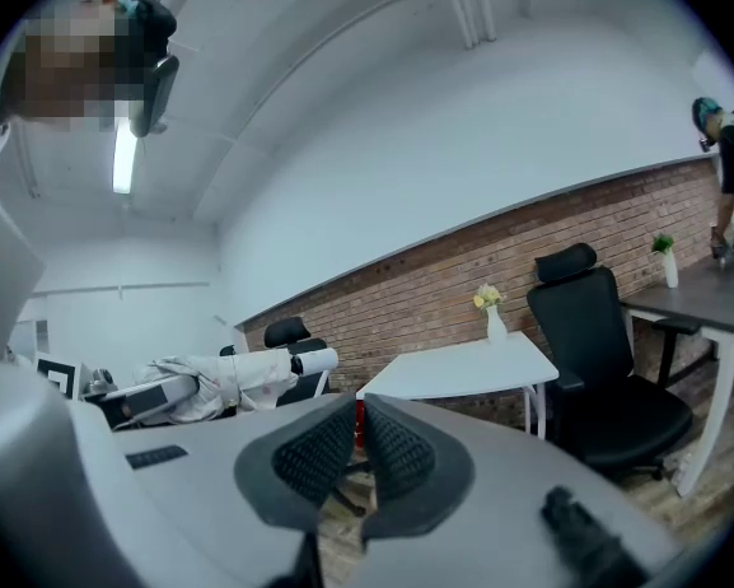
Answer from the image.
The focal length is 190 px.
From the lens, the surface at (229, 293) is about 246.2 cm away.
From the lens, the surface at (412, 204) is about 114.3 cm away.
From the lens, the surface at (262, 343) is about 230.9 cm away.
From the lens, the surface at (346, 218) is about 138.7 cm away.
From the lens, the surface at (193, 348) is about 204.0 cm away.
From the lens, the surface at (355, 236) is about 135.3 cm away.
